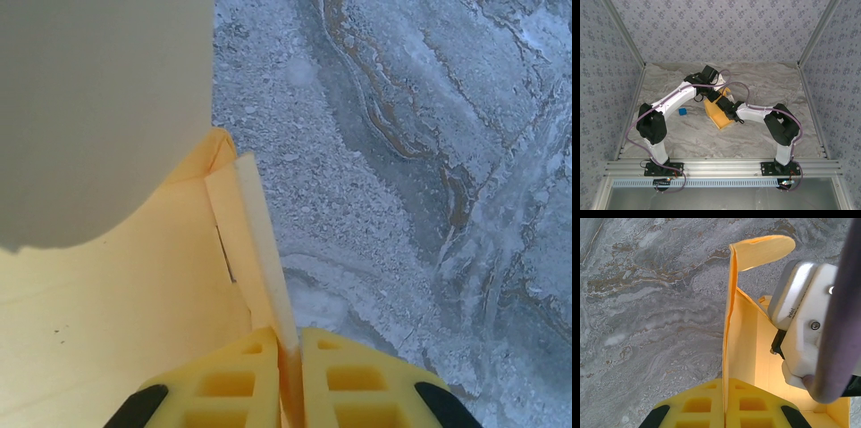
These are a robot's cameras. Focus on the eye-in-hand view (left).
**Which gripper-frame move puts the fingers right at the paper box at pixel (260, 240)? Give it in cm.**
left by 0.7 / up by 3.5 / back by 0.5

